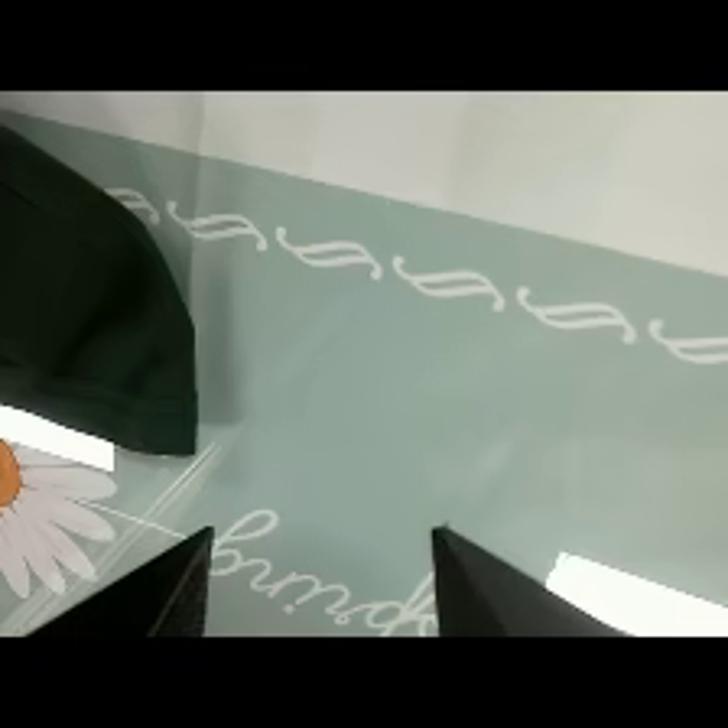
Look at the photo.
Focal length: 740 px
- which is deeper the spot at pixel column 372, row 238 or the spot at pixel column 66, row 446
- The spot at pixel column 66, row 446.
- Looking at this photo, what's the depth of the spot at pixel column 138, row 323?
- ~0.232 m.
- As seen in the photo, which lies farther from the camera: the spot at pixel column 131, row 394 or the spot at pixel column 469, row 290?
- The spot at pixel column 131, row 394.
